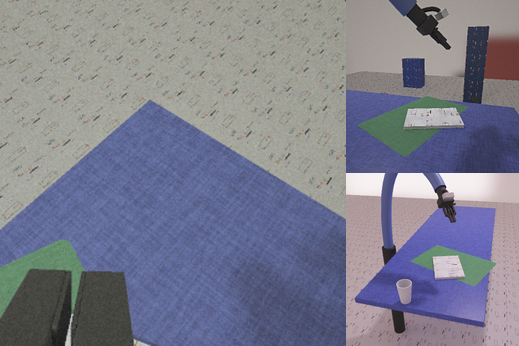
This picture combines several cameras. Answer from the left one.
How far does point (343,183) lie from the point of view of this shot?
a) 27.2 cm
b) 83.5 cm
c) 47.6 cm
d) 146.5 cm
d

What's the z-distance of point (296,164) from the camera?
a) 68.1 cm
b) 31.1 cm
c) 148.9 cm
c

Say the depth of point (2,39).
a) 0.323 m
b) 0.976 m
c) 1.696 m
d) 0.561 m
c

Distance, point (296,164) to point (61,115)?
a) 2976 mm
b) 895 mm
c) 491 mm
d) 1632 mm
b

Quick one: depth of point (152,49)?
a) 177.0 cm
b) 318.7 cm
a

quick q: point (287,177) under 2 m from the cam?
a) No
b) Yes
b

